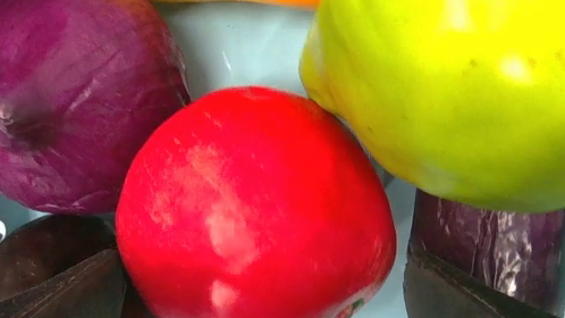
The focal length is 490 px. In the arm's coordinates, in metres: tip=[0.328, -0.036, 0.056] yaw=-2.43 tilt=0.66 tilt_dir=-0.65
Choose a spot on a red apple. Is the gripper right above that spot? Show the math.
Red apple: pixel (255, 226)
Going straight down, the gripper lands at: (262, 261)
Gap right in the picture ≈ 0.004 m
Gap up in the picture ≈ 0.022 m
Picture right, in the arm's axes = (cos(yaw), sin(yaw)) = (cos(-2.43), sin(-2.43)) = (-0.757, -0.653)
Picture up, in the arm's axes = (-sin(yaw), cos(yaw)) = (0.653, -0.757)
Move = gap right × picture right + gap up × picture up = 0.004 × (-0.757, -0.653) + 0.022 × (0.653, -0.757) = (0.011, -0.019) m
Target = tip + move = (0.328, -0.036) + (0.011, -0.019) = (0.339, -0.055) m
Distance to move = √(0.011² + (-0.019)²) = 0.022 m
Lined up (within 0.02 m)? 0.022 ≥ 0.02, so no
